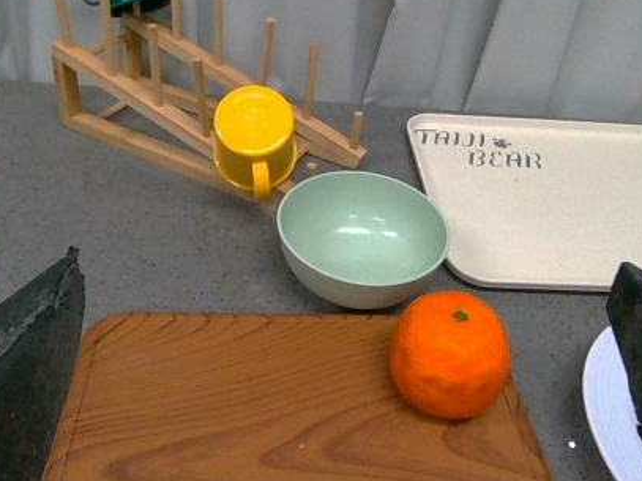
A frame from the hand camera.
Give me the depth of the beige bear tray at (x=548, y=204). In mm, please. Answer in a sentence. From the viewpoint of this photo, the beige bear tray at (x=548, y=204) is 636 mm away.
Give me the depth of the orange at (x=450, y=354). In mm, please. Answer in a sentence. From the viewpoint of this photo, the orange at (x=450, y=354) is 374 mm away.
Not the length, the width: how wide is the orange at (x=450, y=354)? In mm, please. Answer in a sentence. Edge to edge, the orange at (x=450, y=354) spans 73 mm.
